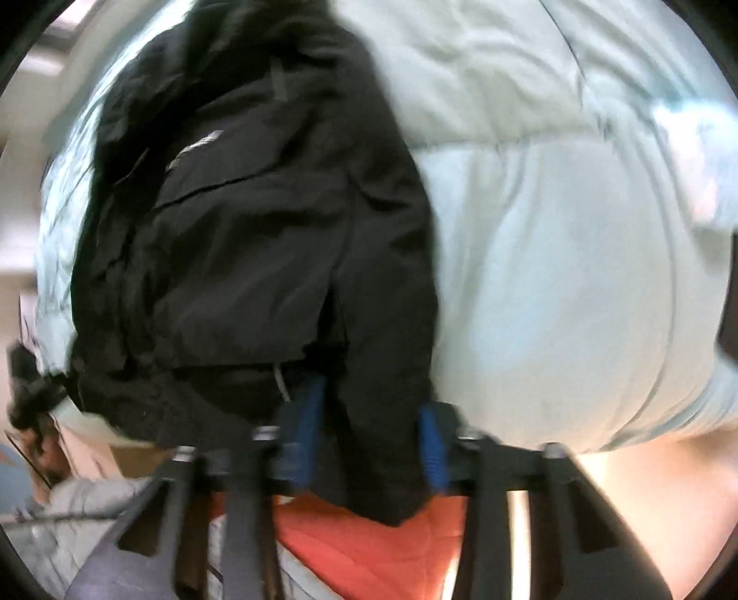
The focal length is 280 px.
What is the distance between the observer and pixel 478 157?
0.145m

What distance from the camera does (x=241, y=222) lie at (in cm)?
16.6

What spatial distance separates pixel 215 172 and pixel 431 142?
159 millimetres

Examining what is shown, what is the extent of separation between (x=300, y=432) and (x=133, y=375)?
261 millimetres

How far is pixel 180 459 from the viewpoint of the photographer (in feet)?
0.209

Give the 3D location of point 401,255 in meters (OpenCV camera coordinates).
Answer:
(0.017, -0.024, 0.136)

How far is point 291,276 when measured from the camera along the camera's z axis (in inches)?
5.88

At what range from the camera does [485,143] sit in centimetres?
14.4

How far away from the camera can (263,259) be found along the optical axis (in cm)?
15.9

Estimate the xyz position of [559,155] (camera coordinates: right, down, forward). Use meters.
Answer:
(0.117, -0.091, 0.123)

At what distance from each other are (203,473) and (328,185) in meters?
0.158

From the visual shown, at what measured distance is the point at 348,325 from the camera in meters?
0.136

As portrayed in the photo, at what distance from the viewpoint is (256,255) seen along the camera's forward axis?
0.531 feet

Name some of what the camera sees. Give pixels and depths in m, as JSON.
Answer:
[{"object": "pale green duvet", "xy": [577, 259], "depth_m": 0.121}, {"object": "black jacket", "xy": [258, 222], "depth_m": 0.165}]

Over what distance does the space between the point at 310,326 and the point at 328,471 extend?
0.081 metres

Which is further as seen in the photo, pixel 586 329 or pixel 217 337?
pixel 217 337
